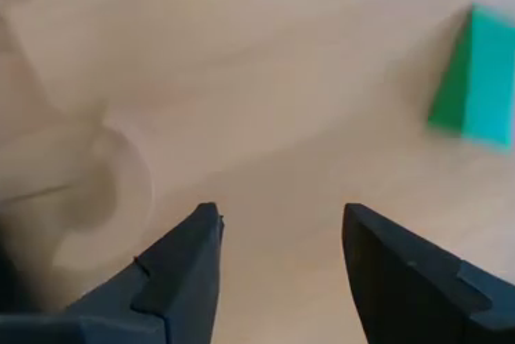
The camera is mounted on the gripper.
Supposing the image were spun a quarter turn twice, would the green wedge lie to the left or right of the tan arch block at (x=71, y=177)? left
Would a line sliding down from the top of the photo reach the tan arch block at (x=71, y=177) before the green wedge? no
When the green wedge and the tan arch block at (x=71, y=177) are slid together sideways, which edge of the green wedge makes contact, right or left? left
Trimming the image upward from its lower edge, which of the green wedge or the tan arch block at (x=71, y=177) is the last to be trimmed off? the green wedge
